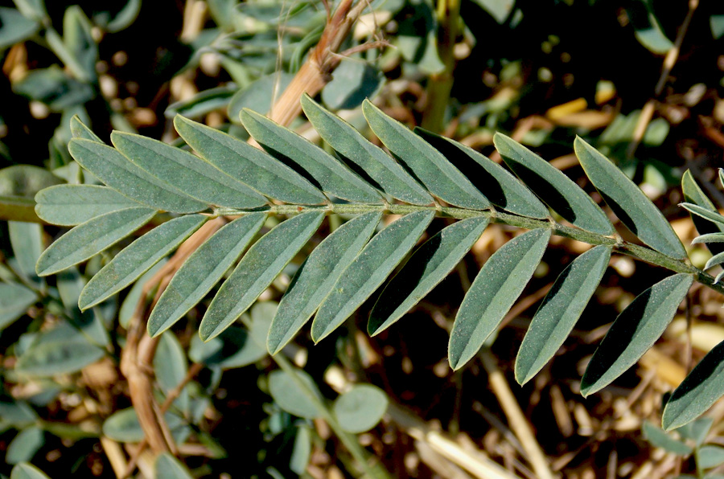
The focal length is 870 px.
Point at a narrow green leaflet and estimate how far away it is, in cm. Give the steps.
Location: (187, 172)
Endpoints: (111, 135), (264, 204)
Size in pixels = √((264 − 111)² + (204 − 135)²) = 168 px
True size ≈ 2.4 cm
Depth = focal length × true size / size in pixels = 870 × 2.4 / 168 = 12.4 cm
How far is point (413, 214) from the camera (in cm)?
12.5
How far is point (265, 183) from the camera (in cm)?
12.5
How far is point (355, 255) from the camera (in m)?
0.125
